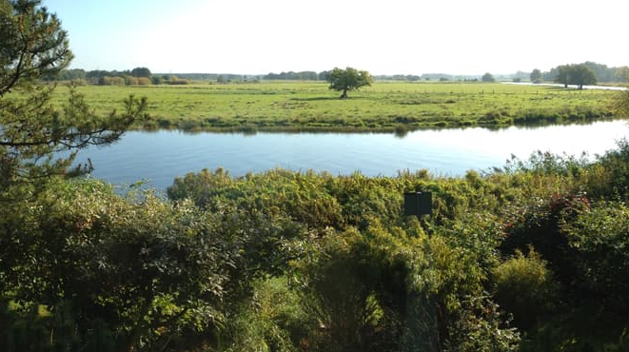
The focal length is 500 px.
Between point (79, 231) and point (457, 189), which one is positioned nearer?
point (79, 231)

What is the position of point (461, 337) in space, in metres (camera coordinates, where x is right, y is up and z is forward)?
(1.40, -1.51, 4.84)

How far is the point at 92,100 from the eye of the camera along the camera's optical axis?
27.7ft

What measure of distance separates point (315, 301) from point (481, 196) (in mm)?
9286

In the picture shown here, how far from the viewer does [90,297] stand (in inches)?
206

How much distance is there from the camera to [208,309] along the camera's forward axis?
4992 mm

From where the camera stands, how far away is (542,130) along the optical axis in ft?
163

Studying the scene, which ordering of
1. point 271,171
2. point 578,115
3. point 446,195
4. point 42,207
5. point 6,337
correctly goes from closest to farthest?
point 6,337
point 42,207
point 446,195
point 271,171
point 578,115

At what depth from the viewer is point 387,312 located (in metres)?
4.73

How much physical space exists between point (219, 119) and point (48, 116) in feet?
151

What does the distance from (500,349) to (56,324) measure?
4.12 m

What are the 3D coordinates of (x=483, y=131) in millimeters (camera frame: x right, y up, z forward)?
(16765, 4447, 48802)

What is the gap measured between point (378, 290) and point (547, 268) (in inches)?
128

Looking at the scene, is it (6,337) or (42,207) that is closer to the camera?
(6,337)

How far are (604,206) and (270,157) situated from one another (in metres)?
28.1

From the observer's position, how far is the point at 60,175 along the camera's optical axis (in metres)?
6.38

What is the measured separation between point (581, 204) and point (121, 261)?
21.9 ft

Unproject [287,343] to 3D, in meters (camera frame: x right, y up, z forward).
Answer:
(-0.24, -1.55, 4.80)

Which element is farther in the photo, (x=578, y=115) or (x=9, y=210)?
(x=578, y=115)

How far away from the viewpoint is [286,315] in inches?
210

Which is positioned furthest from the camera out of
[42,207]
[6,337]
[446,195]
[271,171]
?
[271,171]

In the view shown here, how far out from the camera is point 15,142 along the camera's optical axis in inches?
252

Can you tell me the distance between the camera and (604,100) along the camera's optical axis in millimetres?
30217
